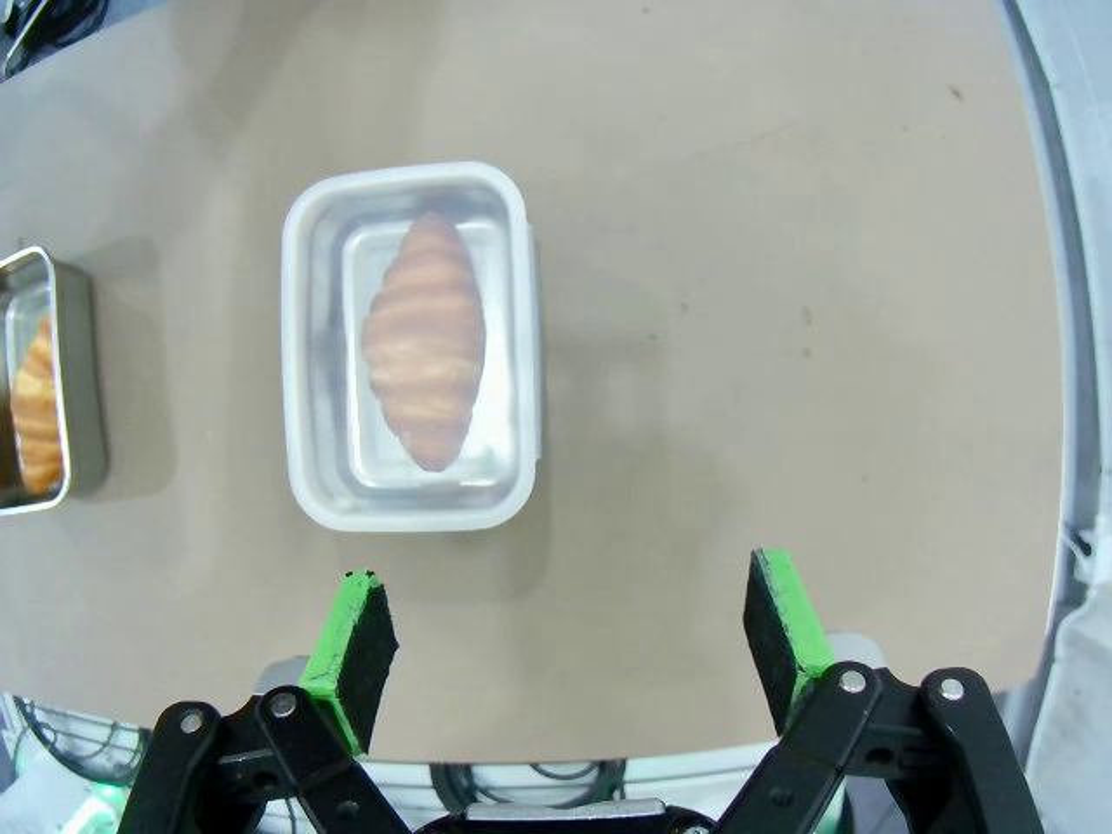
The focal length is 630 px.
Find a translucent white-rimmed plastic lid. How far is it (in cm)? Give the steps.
Position in the image: (357, 478)
Opposite edges: (284, 353), (539, 343)
Span in the image = √((539 − 284)² + (353 − 343)²) = 255 px
Physical span ≈ 15.1 cm
Depth = focal length × physical span ÷ span in the image = 630 × 15.1 ÷ 255 = 37.3 cm
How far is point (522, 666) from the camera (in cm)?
38.3
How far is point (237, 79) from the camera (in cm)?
35.5
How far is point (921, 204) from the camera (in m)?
0.360
